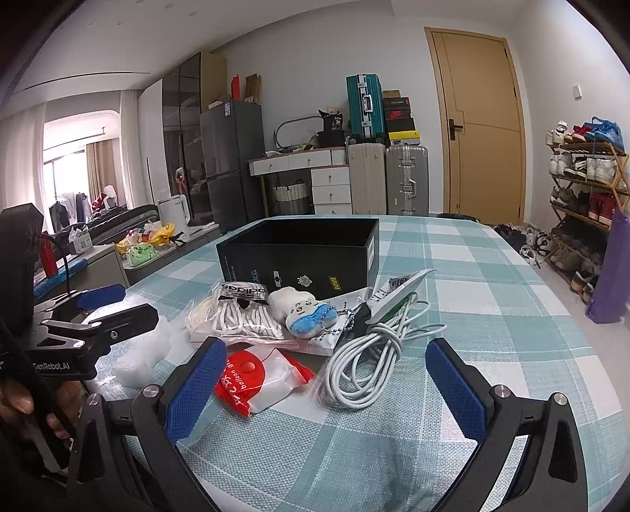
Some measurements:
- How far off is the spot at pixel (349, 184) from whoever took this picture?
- 192.7 centimetres
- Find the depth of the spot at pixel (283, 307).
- 20.6 centimetres
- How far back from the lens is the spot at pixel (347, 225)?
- 32.4 centimetres
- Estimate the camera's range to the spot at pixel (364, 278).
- 22.6 centimetres
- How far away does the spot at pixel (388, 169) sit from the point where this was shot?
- 175.7 centimetres
